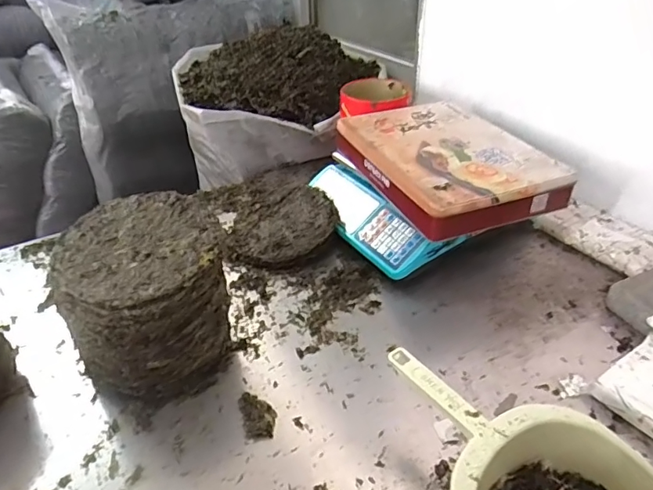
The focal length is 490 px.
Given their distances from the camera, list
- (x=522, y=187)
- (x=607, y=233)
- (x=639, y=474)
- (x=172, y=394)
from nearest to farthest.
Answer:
(x=639, y=474)
(x=172, y=394)
(x=522, y=187)
(x=607, y=233)

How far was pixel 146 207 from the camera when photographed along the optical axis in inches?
26.78

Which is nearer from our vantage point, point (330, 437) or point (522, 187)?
point (330, 437)

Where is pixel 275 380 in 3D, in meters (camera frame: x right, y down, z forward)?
(-0.071, 0.186, 0.681)

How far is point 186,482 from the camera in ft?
1.834

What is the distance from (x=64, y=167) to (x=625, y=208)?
5.782ft

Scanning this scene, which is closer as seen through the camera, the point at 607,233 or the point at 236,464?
the point at 236,464

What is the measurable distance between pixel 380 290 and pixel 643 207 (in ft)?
2.359

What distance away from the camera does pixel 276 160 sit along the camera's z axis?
1.248 m

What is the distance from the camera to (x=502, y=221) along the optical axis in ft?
2.642

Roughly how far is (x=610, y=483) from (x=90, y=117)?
163.3 cm

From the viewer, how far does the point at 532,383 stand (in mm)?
676

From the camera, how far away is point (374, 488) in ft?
1.800

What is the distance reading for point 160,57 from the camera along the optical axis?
62.56 inches

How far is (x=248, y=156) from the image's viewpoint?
1228mm

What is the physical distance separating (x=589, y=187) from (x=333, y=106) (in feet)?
2.076

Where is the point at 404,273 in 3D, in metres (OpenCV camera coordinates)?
(0.130, 0.048, 0.823)

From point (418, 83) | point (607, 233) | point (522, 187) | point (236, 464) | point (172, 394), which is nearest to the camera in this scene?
point (236, 464)

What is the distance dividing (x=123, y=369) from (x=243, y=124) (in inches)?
28.87

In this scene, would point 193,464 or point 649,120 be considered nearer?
point 193,464

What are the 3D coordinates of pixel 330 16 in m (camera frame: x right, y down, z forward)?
(0.013, -0.862, 1.856)

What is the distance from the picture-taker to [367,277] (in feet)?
2.828

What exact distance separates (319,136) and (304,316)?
1.986 feet
